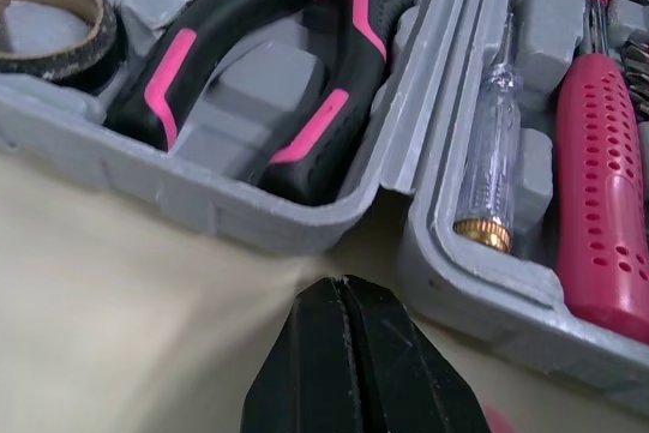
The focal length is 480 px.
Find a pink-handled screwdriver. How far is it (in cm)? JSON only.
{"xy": [611, 186], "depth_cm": 11.3}
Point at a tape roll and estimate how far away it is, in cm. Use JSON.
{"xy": [43, 68], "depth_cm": 9.8}
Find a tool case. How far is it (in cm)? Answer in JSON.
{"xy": [211, 204], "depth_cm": 9.2}
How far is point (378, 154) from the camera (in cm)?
9.9
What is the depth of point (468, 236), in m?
0.098
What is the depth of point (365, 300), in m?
0.082
